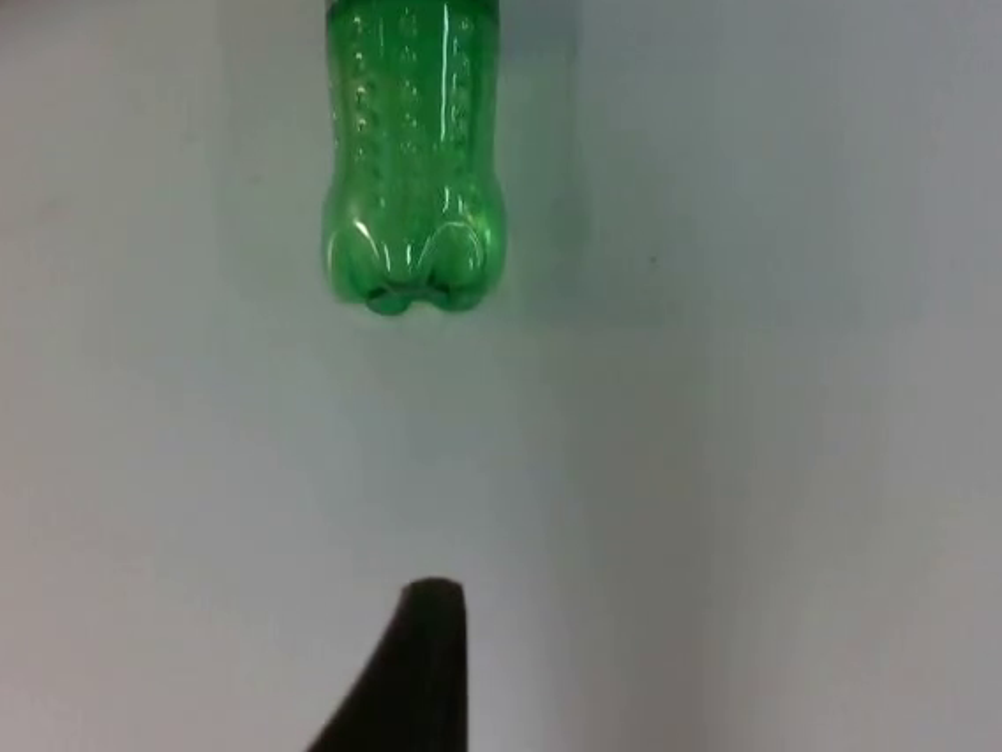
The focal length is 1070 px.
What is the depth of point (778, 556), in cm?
37.0
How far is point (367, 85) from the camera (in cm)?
35.4
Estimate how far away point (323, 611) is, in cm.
37.5
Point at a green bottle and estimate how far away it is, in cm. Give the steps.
Position in the image: (413, 209)
Edge pixels: (332, 109), (494, 109)
Size in the image = 494 − 332 = 162 px
Actual size ≈ 5.5 cm
Depth = focal length × actual size ÷ size in the image = 1070 × 5.5 ÷ 162 = 36.3 cm
